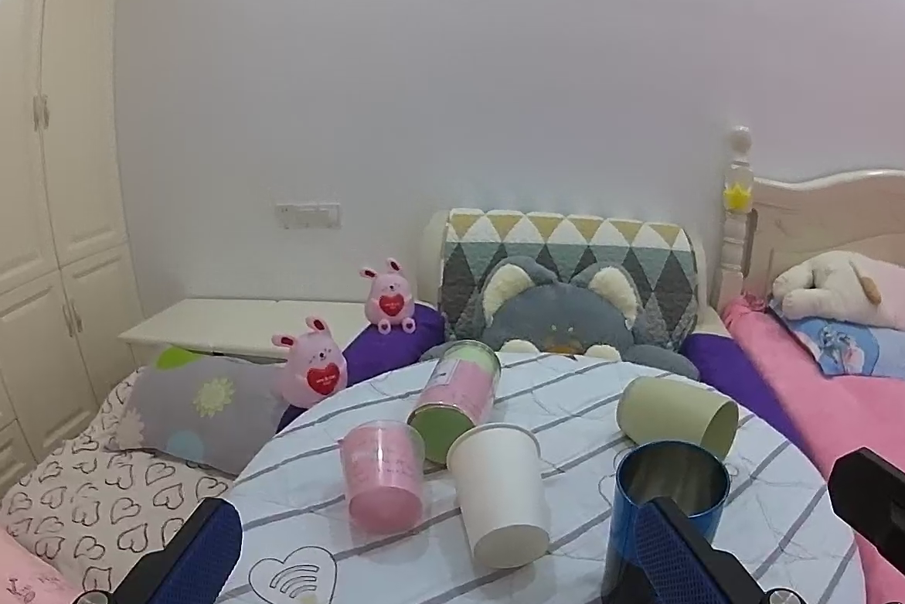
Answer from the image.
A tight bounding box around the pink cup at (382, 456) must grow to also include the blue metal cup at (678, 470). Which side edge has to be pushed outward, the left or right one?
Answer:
right
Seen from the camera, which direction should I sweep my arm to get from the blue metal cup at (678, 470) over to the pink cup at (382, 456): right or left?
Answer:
left
